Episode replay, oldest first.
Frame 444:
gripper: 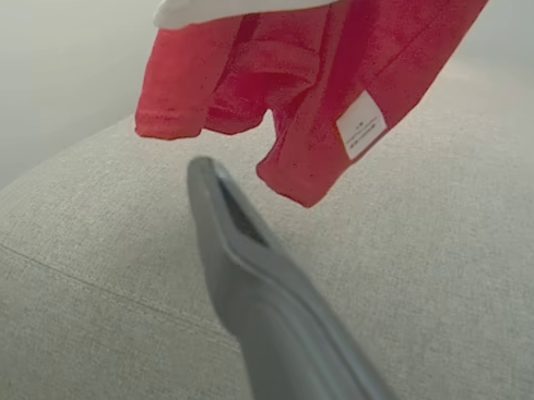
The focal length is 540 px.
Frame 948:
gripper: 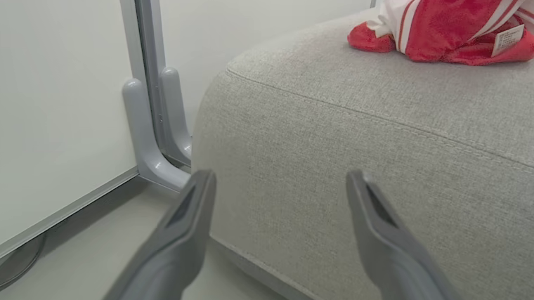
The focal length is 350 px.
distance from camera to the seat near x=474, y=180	24.4 cm
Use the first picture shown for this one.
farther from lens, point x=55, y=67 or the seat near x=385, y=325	Point x=55, y=67
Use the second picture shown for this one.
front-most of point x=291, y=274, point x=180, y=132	Point x=291, y=274
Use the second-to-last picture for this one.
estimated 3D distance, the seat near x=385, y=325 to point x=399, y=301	2.2 cm
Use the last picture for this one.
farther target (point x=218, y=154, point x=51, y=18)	Point x=51, y=18
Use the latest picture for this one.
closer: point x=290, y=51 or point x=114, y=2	Point x=290, y=51
